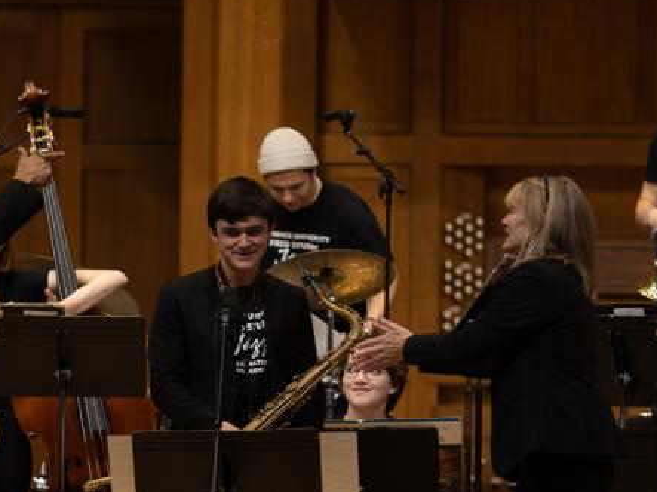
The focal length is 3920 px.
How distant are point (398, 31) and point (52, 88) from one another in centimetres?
255

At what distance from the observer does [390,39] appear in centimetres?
2218

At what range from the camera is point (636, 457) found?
14.5 metres

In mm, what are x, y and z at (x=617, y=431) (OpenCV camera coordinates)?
(950, 611, 12864)

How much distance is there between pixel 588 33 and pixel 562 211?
946 cm

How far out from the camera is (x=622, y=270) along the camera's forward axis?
22.1 meters

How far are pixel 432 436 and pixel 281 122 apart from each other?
24.1ft

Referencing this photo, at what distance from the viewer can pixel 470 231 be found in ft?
72.7

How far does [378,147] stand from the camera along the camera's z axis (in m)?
22.2

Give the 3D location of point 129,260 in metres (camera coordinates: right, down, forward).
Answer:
(-1.20, 0.09, 23.72)

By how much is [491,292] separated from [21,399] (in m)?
3.63

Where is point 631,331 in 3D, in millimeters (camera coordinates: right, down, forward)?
(1161, 327, 15025)

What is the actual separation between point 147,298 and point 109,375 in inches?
345

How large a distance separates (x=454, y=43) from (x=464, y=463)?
3.94 m

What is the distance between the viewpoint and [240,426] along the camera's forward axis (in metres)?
13.8

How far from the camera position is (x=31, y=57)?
23727 mm

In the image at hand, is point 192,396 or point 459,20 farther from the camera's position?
point 459,20

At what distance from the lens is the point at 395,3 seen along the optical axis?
22176 mm

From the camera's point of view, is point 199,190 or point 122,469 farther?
point 199,190

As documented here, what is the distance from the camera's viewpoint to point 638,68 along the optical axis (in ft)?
73.2
